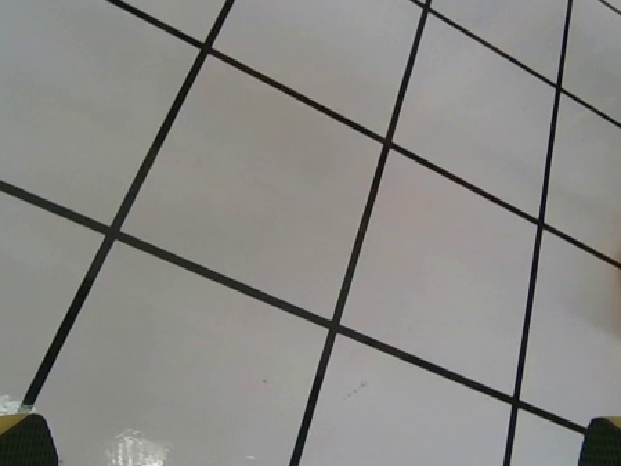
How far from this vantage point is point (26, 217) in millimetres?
204

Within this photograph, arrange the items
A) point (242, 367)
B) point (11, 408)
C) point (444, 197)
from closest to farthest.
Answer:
point (11, 408) < point (242, 367) < point (444, 197)

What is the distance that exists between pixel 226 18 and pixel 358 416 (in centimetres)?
19.5

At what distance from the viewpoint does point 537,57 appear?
1.132 ft

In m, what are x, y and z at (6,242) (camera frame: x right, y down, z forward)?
(-0.111, 0.004, 0.199)

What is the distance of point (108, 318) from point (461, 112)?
0.213 meters

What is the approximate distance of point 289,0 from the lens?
284mm

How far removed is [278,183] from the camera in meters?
0.249

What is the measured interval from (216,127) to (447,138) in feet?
0.413

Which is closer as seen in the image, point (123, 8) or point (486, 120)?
point (123, 8)

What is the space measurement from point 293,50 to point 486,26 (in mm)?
135

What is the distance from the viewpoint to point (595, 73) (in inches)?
14.26

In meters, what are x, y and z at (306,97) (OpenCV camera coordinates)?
(-0.002, -0.066, 0.269)

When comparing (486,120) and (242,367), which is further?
(486,120)

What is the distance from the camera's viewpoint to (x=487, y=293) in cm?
27.3

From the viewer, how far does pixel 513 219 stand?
0.296 meters

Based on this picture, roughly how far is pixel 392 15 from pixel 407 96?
5.1 centimetres

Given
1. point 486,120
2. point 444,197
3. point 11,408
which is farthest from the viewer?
point 486,120

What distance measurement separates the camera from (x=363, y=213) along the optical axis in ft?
0.854

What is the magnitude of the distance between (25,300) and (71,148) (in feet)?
0.206

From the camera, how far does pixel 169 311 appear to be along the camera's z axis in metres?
0.213

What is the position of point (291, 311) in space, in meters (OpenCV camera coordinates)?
(-0.008, 0.033, 0.232)

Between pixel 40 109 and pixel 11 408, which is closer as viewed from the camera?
pixel 11 408
